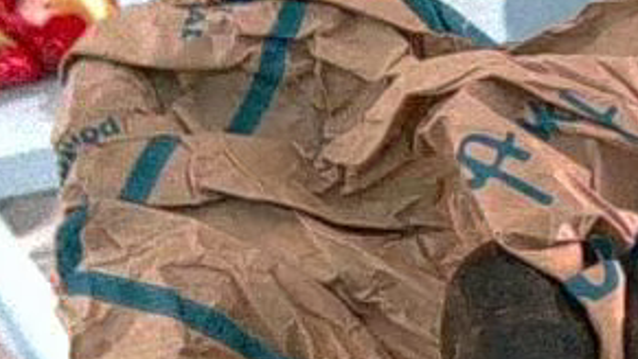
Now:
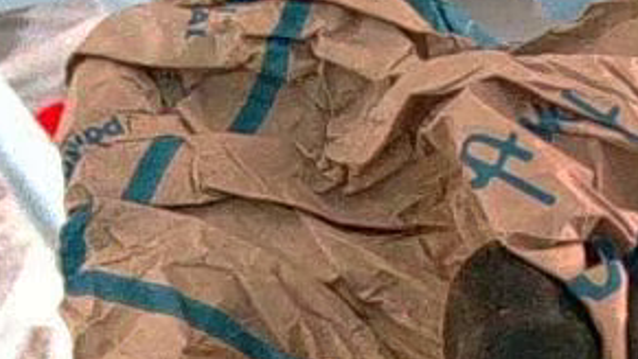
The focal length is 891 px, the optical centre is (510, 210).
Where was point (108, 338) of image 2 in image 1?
on the gripper
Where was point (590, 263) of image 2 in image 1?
on the gripper
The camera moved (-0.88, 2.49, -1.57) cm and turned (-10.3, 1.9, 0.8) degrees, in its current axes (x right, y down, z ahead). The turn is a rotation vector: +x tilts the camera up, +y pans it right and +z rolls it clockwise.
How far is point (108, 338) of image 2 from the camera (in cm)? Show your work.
Same point in image 1: it moves with the camera, so can't triangulate
Estimated depth ≈ 11.4 cm
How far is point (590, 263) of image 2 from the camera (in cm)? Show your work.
Same point in image 1: it moves with the camera, so can't triangulate
Estimated depth ≈ 8.6 cm
